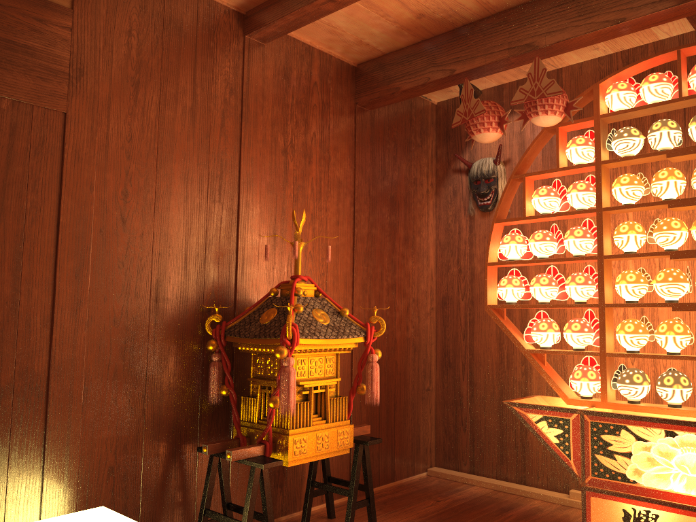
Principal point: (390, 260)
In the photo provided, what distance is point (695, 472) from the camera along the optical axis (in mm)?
2316

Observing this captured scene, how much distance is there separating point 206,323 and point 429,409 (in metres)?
1.82

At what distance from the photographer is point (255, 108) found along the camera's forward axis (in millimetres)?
3019

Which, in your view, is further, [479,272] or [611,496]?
[479,272]

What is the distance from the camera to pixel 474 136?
2960mm

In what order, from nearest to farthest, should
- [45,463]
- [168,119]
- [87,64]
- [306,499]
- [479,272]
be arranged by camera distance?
[45,463]
[87,64]
[168,119]
[306,499]
[479,272]

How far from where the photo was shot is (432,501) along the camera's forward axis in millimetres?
3334

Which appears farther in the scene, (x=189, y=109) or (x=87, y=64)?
(x=189, y=109)

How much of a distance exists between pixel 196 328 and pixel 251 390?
1.23 feet

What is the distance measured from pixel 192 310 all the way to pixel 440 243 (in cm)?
191

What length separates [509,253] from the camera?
3067 millimetres

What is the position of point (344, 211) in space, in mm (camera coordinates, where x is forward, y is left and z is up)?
(3478, 265, 285)

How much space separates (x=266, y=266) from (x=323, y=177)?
25.7 inches

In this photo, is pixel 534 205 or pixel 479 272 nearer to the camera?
pixel 534 205

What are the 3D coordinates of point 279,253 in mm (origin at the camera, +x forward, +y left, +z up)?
(3098, 569, 40)

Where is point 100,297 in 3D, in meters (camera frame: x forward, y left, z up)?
(2.39, 1.15, -0.14)

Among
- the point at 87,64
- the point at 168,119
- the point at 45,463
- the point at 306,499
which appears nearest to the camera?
the point at 45,463

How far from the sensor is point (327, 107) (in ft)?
11.2

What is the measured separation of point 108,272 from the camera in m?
2.42

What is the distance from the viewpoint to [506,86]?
388 cm

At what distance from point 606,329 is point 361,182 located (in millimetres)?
1639

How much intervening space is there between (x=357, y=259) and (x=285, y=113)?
0.92m

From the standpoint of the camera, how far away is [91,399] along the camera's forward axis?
92.3 inches
